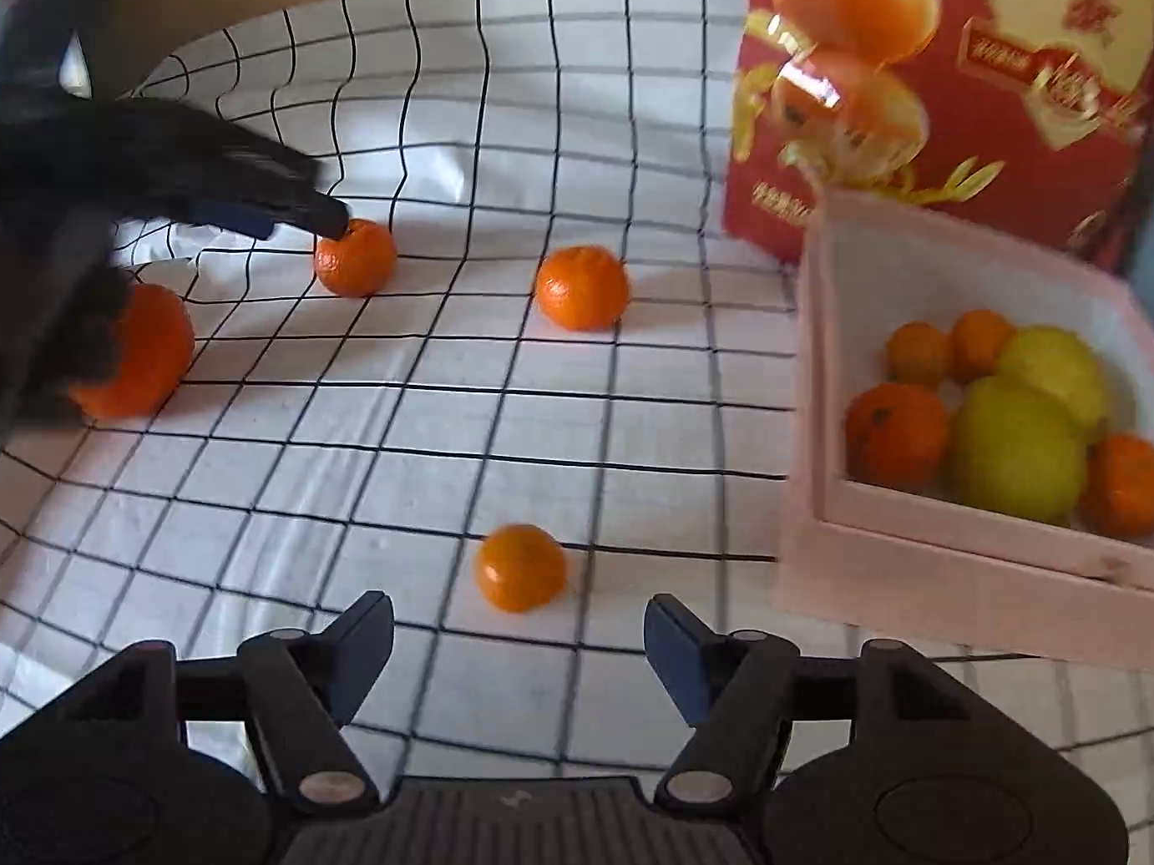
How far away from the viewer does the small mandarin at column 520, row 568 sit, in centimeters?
approximately 19.5 cm

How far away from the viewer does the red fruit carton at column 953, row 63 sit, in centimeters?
approximately 19.5 cm

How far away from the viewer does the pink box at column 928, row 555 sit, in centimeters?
approximately 14.9 cm

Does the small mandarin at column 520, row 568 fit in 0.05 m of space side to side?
yes

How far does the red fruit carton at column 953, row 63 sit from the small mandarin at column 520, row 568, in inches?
approximately 11.9 in

